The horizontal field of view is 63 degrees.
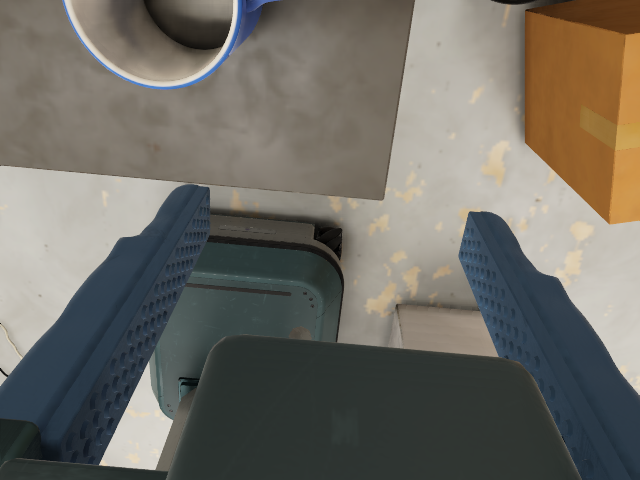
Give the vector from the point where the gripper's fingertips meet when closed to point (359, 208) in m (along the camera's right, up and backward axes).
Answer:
(0.097, 0.076, -1.192)

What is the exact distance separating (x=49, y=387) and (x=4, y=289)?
1.681m

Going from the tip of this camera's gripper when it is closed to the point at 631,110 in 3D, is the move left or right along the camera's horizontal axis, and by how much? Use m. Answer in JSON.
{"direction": "right", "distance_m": 0.457}

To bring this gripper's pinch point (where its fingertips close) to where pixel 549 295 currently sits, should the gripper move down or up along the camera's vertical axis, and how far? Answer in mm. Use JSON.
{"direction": "down", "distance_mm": 19}

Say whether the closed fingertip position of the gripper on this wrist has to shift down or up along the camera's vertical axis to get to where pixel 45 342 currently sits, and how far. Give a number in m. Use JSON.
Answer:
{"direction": "down", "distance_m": 0.024}

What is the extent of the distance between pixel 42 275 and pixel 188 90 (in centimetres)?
136.2

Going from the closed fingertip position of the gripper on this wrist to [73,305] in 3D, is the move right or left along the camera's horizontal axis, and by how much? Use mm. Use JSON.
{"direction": "left", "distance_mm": 54}

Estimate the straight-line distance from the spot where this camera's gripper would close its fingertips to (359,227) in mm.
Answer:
1222

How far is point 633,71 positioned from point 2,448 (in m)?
0.884

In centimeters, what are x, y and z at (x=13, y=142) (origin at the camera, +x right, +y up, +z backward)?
(-21.1, 6.7, -36.2)

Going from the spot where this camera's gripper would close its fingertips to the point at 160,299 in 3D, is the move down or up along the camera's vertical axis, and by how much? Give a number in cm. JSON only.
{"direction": "down", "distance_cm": 1.9}

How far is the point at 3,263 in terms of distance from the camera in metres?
1.476

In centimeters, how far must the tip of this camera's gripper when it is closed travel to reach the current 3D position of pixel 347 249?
125.2

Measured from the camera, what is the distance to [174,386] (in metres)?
1.322

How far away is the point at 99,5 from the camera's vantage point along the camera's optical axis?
0.257 m

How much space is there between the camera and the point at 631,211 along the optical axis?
854 millimetres

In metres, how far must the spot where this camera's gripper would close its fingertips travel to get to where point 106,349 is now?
0.090

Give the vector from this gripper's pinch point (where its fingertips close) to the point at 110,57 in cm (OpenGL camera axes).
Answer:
(-10.3, 8.0, -7.7)

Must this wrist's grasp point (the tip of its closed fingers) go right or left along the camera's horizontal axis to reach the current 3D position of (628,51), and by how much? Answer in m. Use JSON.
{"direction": "right", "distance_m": 0.430}

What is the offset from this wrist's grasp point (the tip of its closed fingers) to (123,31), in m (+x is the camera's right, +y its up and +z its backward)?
(-0.108, 0.103, -0.105)
